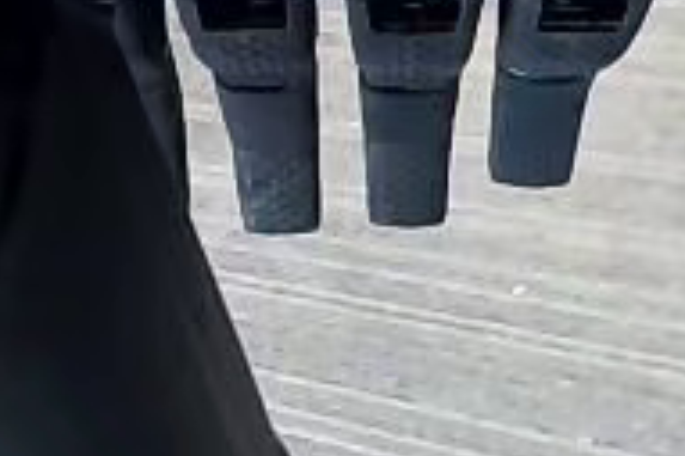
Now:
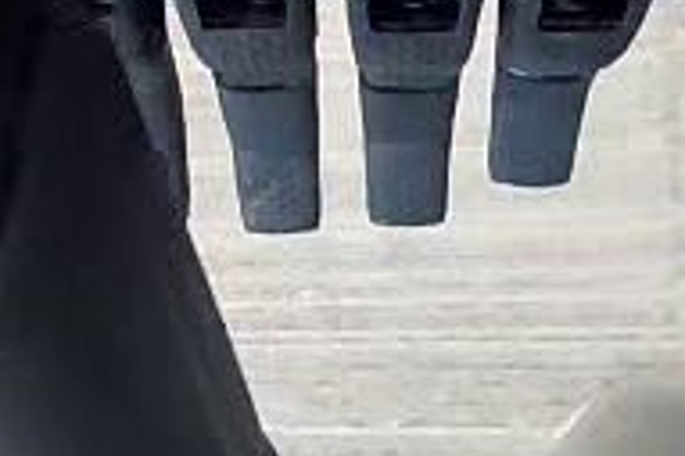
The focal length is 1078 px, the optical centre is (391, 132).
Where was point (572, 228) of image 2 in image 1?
out of view
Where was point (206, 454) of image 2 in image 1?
on the gripper
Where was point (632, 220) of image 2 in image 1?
out of view
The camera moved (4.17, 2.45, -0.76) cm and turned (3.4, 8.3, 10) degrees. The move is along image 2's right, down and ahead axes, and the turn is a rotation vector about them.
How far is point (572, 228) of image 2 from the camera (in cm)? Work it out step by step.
In image 1: out of view, so can't triangulate
Estimated depth ≈ 66.7 cm
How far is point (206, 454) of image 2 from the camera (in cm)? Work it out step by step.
In image 1: it moves with the camera, so can't triangulate
Estimated depth ≈ 6.8 cm
